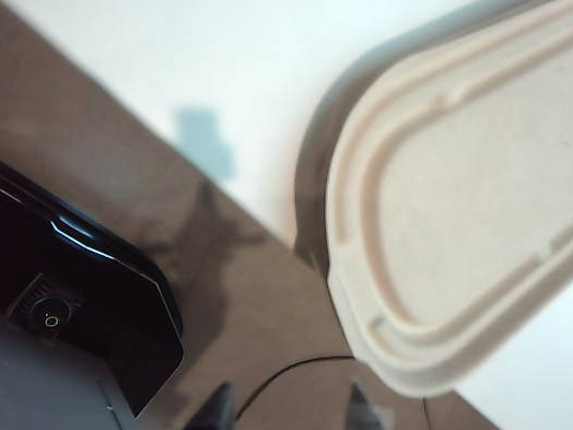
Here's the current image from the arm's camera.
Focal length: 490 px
Q: How far is it, along the gripper's heading, from the fingertips to the lid? [m]
A: approx. 0.105 m
Q: For a straight-on approach to the lid, what lateral and vertical repositioning does the gripper need first? [m]
A: 0.070 m to the right, 0.008 m up
